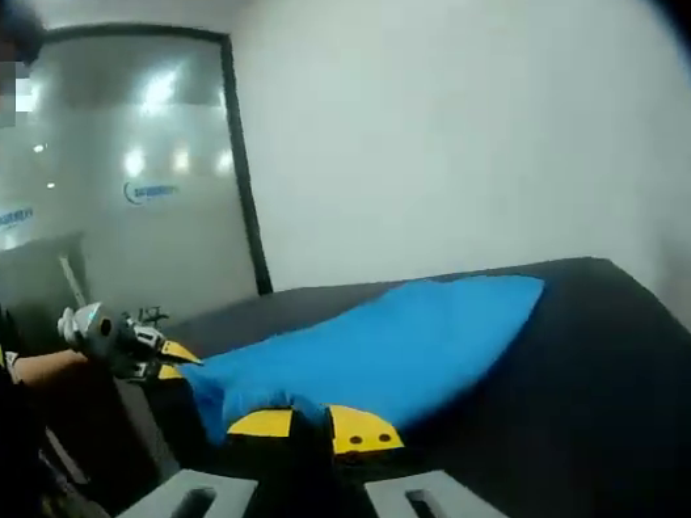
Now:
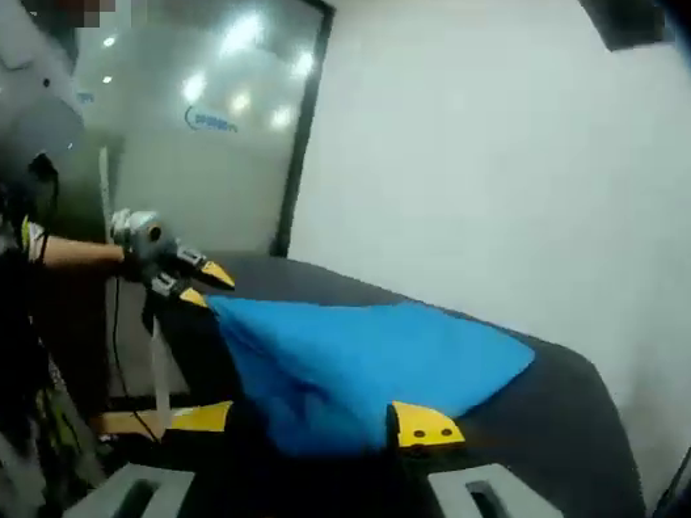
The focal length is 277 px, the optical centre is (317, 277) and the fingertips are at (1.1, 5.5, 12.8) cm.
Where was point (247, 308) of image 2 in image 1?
[218, 365]
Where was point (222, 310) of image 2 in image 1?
[193, 375]
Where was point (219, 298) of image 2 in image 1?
[189, 365]
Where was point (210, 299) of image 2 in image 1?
[182, 369]
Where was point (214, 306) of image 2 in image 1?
[186, 374]
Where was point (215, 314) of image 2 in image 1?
[189, 381]
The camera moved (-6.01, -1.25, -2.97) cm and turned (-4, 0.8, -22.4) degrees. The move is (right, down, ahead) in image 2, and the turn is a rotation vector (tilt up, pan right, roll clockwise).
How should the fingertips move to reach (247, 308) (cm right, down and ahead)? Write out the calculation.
Same point in image 1: (218, 365)
Lens distortion: too large to triangulate
Depth by eye ≈ 32.0 cm
Right of the camera ≈ -8.3 cm
Down from the camera ≈ 3.7 cm
Offset = (right, down, depth) - fingertips = (-8.3, 3.7, 32.0) - (1.1, 5.5, 12.8) = (-9.4, -1.8, 19.2) cm
Between the fingers? no
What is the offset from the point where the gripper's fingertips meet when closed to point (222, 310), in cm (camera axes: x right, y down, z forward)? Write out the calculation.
Same point in image 1: (193, 375)
Lens distortion: too large to triangulate
Depth by eye ≈ 31.8 cm
Right of the camera ≈ -11.4 cm
Down from the camera ≈ 3.9 cm
Offset = (right, down, depth) - fingertips = (-11.4, 3.9, 31.8) - (1.1, 5.5, 12.8) = (-12.5, -1.6, 19.0) cm
Between the fingers? no
